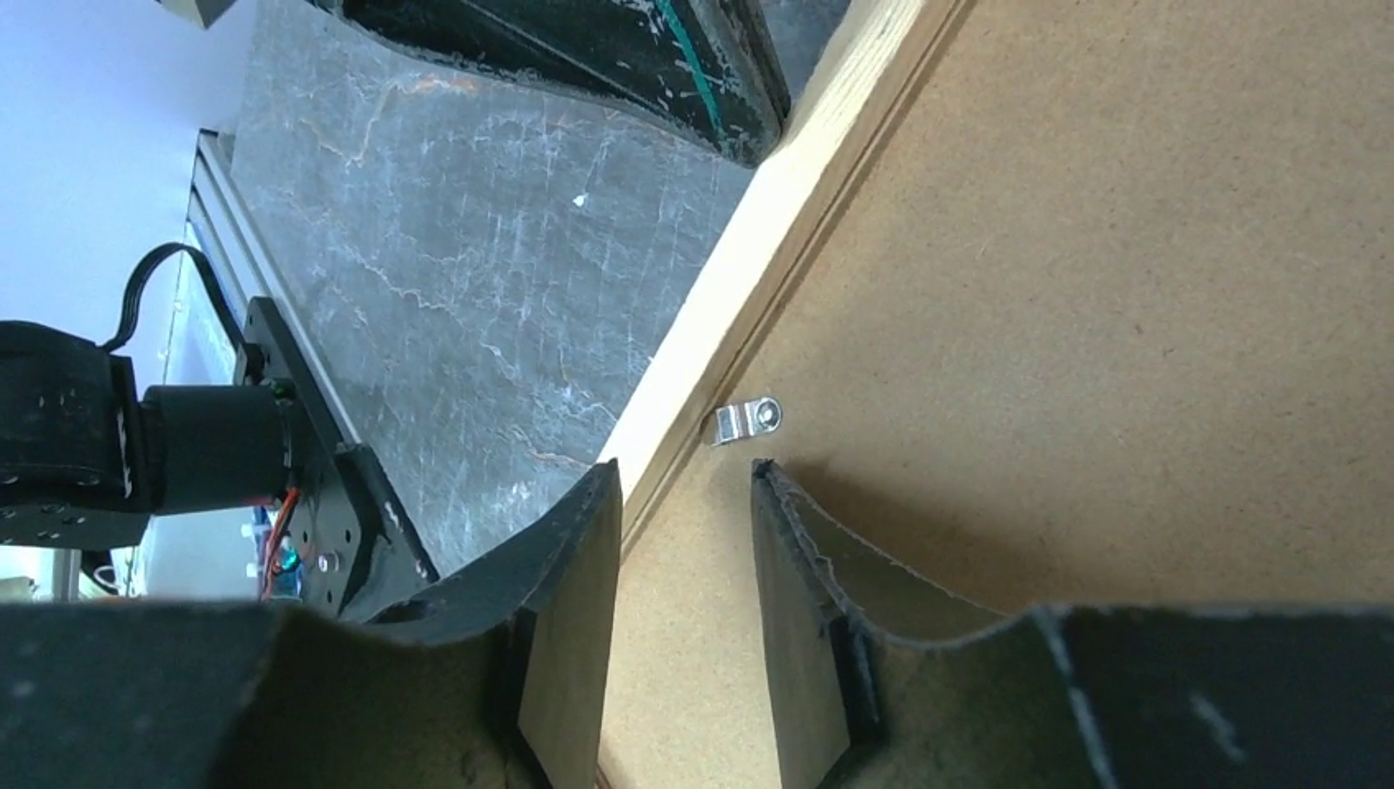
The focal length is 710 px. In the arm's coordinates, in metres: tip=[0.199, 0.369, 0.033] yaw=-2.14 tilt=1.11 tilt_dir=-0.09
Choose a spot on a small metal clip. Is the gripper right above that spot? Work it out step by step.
Small metal clip: pixel (752, 418)
Where the gripper would land: (733, 472)
Error right in the picture: about 0.006 m
Error up in the picture: about 0.012 m
Picture right, in the arm's axes = (cos(yaw), sin(yaw)) = (cos(-2.14), sin(-2.14)) = (-0.539, -0.842)
Picture up, in the arm's axes = (-sin(yaw), cos(yaw)) = (0.842, -0.539)
Move = error right * picture right + error up * picture up = 0.006 * (-0.539, -0.842) + 0.012 * (0.842, -0.539) = (0.007, -0.012) m
Target = tip + move = (0.199, 0.369) + (0.007, -0.012) = (0.206, 0.357) m
Length of the move = sqrt(0.007^2 + (-0.012)^2) = 0.014 m
Lined up (within 0.02 m)? 0.014 < 0.02, so yes
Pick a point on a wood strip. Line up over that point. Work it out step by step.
Wood strip: pixel (883, 48)
Where the gripper would land: (733, 472)
Error right in the picture: about 0.044 m
Error up in the picture: about 0.077 m
Picture right, in the arm's axes = (cos(yaw), sin(yaw)) = (cos(-2.14), sin(-2.14)) = (-0.539, -0.842)
Picture up, in the arm's axes = (-sin(yaw), cos(yaw)) = (0.842, -0.539)
Move = error right * picture right + error up * picture up = 0.044 * (-0.539, -0.842) + 0.077 * (0.842, -0.539) = (0.041, -0.079) m
Target = tip + move = (0.199, 0.369) + (0.041, -0.079) = (0.240, 0.290) m
Length of the move = sqrt(0.041^2 + (-0.079)^2) = 0.089 m
Already lined up (within 0.02 m)? 0.089 >= 0.02, so no
